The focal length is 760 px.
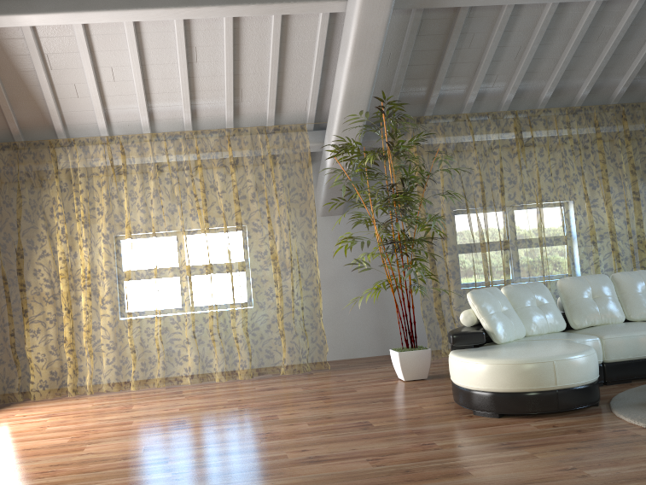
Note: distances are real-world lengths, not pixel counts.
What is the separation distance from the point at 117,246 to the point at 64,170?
8.08 ft

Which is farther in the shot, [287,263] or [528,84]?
[287,263]

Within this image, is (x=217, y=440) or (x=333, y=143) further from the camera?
(x=333, y=143)

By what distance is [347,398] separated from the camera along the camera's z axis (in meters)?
6.04

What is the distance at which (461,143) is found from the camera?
13.5 meters

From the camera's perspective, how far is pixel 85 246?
50.7 ft

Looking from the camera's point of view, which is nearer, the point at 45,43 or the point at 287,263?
the point at 45,43

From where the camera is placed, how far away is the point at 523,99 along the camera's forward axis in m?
8.31

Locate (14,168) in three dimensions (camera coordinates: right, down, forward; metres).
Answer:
(-6.53, -1.56, 15.77)

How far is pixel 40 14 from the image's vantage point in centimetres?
590

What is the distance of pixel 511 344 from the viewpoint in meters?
5.48

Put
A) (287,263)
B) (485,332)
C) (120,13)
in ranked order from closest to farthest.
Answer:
(485,332)
(120,13)
(287,263)

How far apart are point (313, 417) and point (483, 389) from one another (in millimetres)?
1211

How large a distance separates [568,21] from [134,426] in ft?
17.7

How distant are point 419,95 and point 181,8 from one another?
2889 millimetres

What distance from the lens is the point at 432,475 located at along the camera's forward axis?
368 centimetres

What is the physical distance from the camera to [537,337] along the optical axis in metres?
5.79

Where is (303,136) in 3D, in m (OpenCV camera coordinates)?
(-0.37, -1.98, 14.09)

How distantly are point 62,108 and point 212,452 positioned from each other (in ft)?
13.8

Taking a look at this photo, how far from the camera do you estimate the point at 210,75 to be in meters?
7.20

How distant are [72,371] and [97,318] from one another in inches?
330

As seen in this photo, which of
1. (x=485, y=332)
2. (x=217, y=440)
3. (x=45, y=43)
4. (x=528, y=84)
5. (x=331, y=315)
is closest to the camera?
(x=217, y=440)

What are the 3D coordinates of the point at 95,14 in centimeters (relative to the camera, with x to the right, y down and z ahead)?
(-183, -184, 598)
